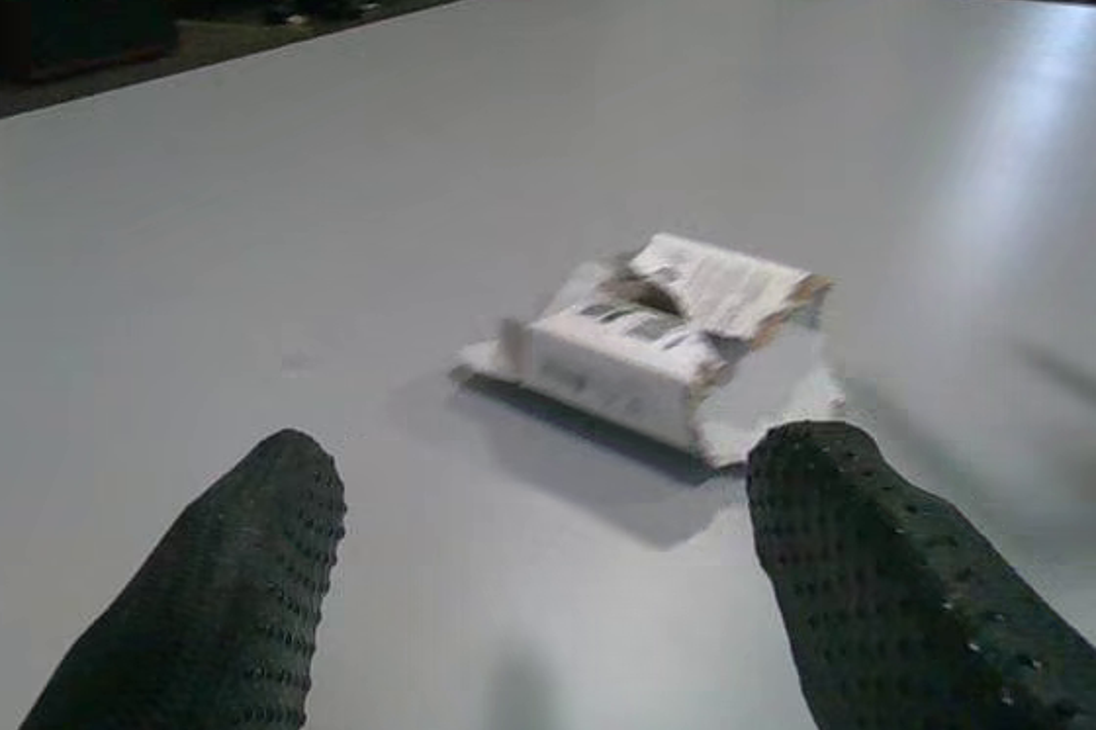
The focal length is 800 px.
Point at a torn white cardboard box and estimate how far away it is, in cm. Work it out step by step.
Pixel: (685, 341)
Edge pixels: (558, 289), (840, 399)
Apparent size = √((840 - 558)² + (399 - 289)²) = 303 px
Actual size ≈ 10.2 cm
Distance = focal length · actual size / apparent size = 800 · 10.2 / 303 = 26.9 cm
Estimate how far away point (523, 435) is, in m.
0.267
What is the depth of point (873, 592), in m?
0.073
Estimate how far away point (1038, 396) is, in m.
0.285
